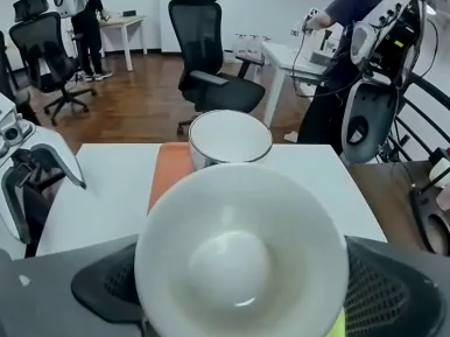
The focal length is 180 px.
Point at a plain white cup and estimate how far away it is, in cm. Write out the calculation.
Location: (220, 137)
Edge pixels: (189, 142), (270, 130)
Span in the image = sqrt((270 - 189)^2 + (142 - 130)^2) = 82 px
Real span: about 7.6 cm
Distance from the camera = focal length * real span / span in the image = 180 * 7.6 / 82 = 16.7 cm
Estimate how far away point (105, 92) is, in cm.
209.3
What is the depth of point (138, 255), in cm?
6.4
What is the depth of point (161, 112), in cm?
193.1
